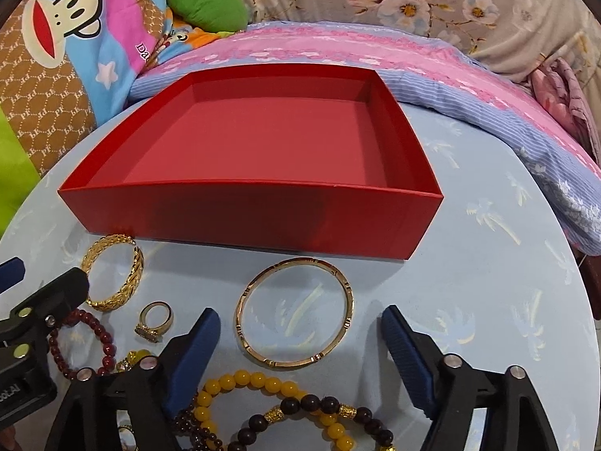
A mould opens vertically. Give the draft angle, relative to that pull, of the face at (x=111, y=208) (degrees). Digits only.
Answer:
2
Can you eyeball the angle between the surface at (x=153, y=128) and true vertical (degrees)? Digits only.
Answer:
1
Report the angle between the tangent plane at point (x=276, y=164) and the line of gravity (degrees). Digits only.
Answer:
88
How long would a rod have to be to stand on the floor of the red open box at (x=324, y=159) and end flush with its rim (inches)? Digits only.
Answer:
2.0
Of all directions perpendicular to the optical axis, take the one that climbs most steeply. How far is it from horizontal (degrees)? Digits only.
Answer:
40
